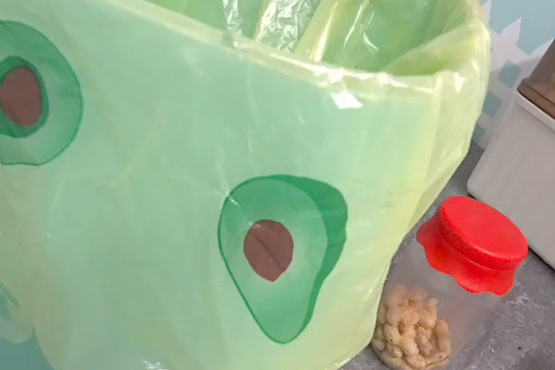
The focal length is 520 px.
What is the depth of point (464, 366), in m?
0.456
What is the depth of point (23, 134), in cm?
14.3
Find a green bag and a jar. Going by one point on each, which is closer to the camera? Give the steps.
Green bag: at (166, 82), depth: about 12.5 cm
Jar: at (452, 268), depth: about 35.6 cm
Comparison: 12.5 < 35.6
Closer: green bag
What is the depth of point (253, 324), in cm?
16.3
